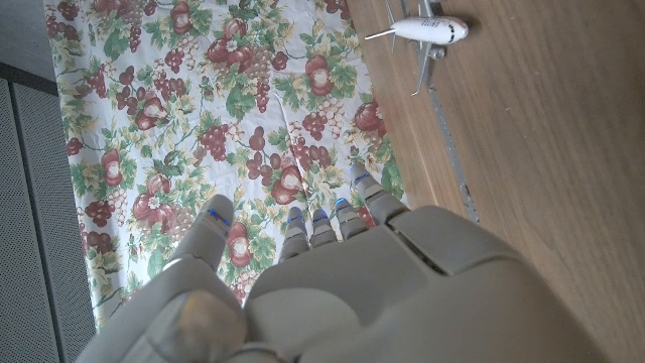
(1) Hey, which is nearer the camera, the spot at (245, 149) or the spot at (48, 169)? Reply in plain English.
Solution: The spot at (245, 149) is nearer the lens.
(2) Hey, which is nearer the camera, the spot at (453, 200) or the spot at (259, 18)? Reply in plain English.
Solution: The spot at (453, 200) is nearer the lens.
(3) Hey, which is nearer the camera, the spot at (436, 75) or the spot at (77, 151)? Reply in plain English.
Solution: The spot at (436, 75) is nearer the lens.
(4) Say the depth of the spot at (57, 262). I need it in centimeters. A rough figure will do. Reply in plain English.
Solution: Maybe 98 cm.
